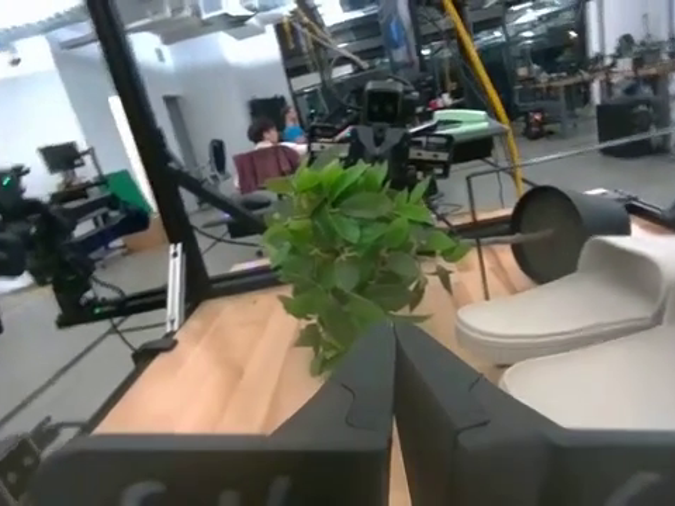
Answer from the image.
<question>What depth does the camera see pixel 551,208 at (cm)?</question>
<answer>53.8cm</answer>
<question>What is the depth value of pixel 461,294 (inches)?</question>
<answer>22.9in</answer>
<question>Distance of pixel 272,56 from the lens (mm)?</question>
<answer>5185mm</answer>
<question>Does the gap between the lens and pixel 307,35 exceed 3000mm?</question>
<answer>yes</answer>
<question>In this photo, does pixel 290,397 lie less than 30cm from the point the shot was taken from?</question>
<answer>no</answer>
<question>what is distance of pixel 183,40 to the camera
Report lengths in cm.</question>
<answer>516.1cm</answer>
